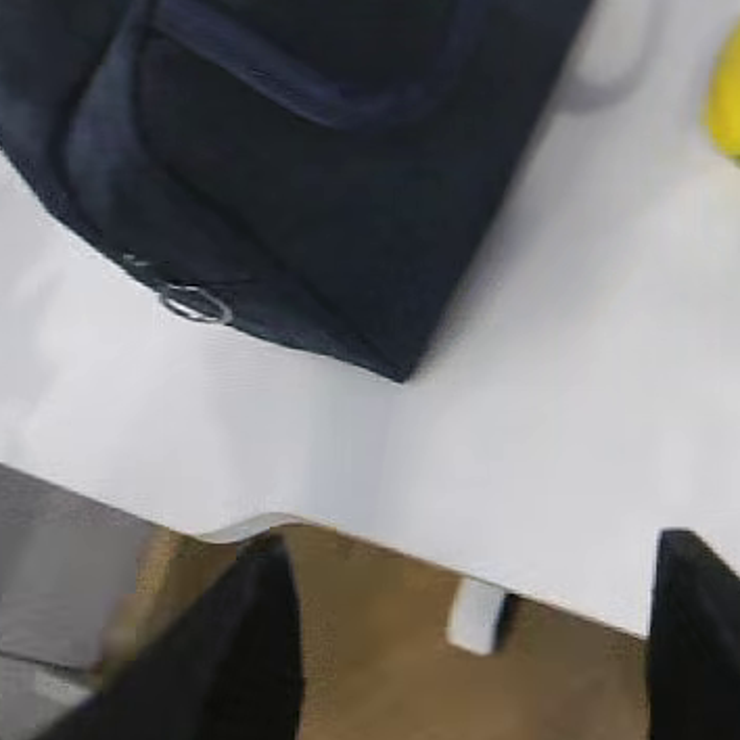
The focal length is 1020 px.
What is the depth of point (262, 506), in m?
0.48
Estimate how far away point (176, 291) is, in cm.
43.8
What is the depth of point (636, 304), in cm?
41.3
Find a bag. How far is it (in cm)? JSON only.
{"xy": [306, 113], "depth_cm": 37.1}
